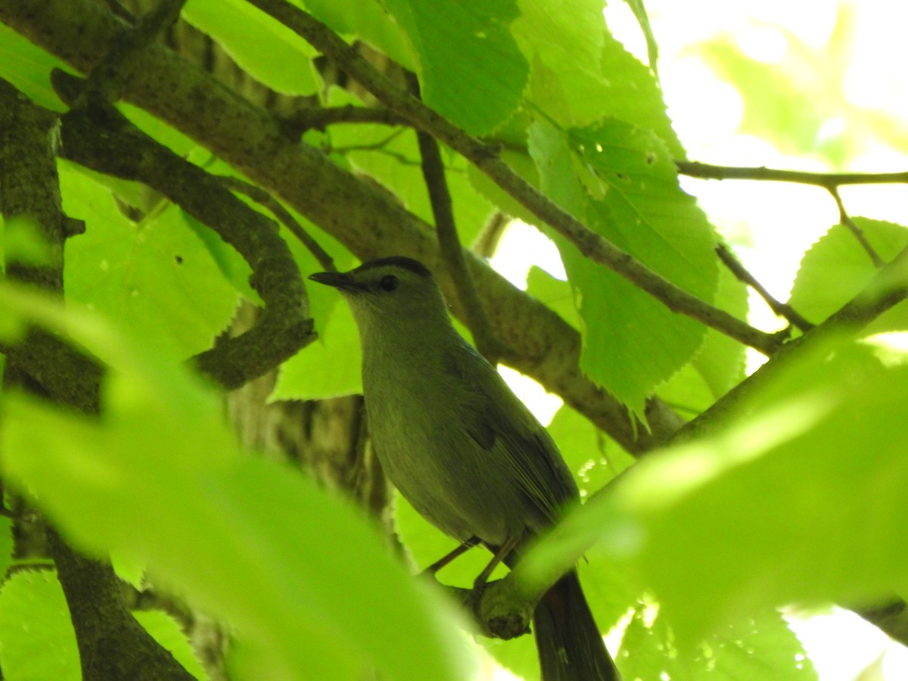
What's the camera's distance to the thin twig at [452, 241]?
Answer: 48.3 cm
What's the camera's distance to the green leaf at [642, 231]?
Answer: 43.7 cm
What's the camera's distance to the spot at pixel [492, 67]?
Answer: 38.9 cm
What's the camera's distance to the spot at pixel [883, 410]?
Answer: 20.4 cm
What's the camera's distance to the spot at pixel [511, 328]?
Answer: 51.6 cm
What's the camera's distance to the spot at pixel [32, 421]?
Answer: 20.2 cm
